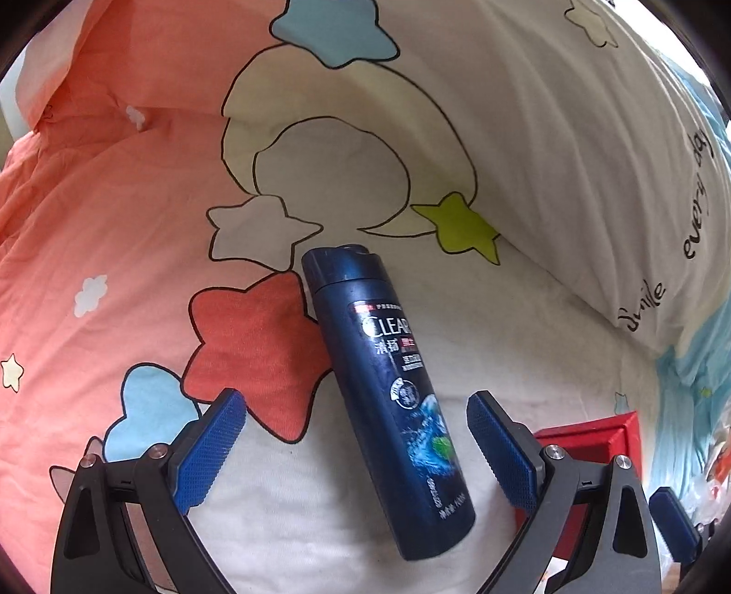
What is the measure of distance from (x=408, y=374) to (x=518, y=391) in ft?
0.28

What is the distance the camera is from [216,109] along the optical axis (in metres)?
0.15

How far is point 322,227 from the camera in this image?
0.523ft

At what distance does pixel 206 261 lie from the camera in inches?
5.28

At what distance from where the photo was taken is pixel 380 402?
0.10m

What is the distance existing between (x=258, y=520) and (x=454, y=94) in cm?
21.8

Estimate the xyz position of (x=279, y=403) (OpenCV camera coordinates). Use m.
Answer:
(-0.037, 0.046, 0.113)

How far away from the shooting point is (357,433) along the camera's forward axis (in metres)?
0.10

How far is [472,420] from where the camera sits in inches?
4.14

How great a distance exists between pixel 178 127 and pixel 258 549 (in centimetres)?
28.0

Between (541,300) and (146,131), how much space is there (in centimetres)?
33.9

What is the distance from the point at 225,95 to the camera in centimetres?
14.3

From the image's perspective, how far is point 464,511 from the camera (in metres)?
0.08

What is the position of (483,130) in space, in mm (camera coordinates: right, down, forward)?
(61, -87, 120)

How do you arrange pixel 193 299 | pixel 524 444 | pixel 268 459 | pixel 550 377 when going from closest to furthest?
pixel 524 444
pixel 268 459
pixel 193 299
pixel 550 377

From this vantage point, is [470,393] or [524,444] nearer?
[524,444]

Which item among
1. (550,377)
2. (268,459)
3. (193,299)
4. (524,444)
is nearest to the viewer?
(524,444)

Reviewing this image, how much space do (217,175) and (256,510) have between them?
19.4cm

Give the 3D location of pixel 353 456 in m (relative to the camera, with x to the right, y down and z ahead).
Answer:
(-0.005, 0.069, 0.109)

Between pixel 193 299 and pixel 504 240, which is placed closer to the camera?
pixel 193 299

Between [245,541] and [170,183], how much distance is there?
0.21m

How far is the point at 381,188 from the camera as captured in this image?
18.1 centimetres

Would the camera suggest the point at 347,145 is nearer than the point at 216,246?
No
